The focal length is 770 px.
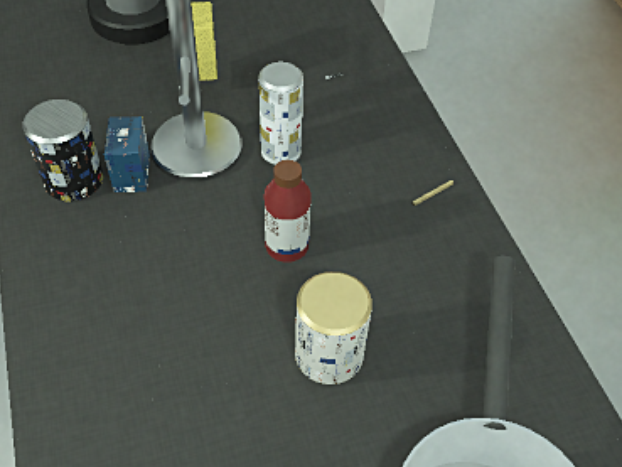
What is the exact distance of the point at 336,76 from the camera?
3.648 feet

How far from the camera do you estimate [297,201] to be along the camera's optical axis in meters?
0.834

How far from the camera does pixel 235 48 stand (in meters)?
1.150

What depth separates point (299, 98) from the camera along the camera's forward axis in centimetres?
92.5

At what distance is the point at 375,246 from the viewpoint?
3.041 feet

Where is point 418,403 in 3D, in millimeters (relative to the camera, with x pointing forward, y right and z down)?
(802, 113, 179)

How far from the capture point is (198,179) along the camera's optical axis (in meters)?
0.977

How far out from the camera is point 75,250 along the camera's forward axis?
910 mm

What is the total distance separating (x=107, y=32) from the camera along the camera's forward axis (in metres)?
1.136

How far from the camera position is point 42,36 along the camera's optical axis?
115.4cm
